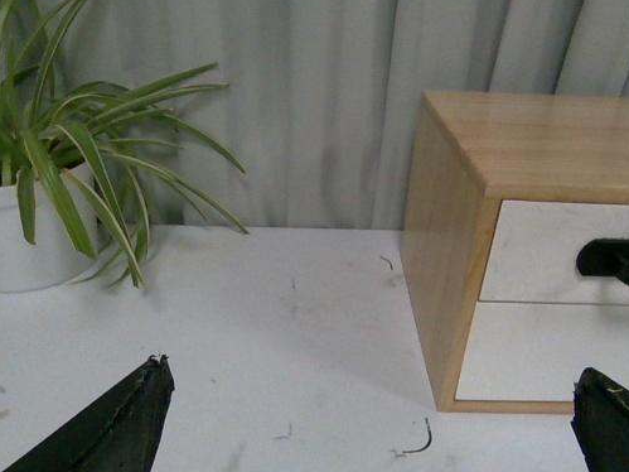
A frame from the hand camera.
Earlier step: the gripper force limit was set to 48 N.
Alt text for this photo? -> A wooden cabinet with white fronts and a potted plant on a white surface, with a pale curtain behind.
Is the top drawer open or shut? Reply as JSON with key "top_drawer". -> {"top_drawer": "shut"}
What's nearer the camera in this picture, the drawer at pixel (548, 256) or point (450, 270)? -> drawer at pixel (548, 256)
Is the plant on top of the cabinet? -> No, the plant is in a white pot on the left, away from the cabinet.
Is point (483, 316) less than 20 centimeters from the camera? -> no
please estimate depth for point (588, 354)
Answer in centimetres. Just the number. -> 38.5
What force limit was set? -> 48 N
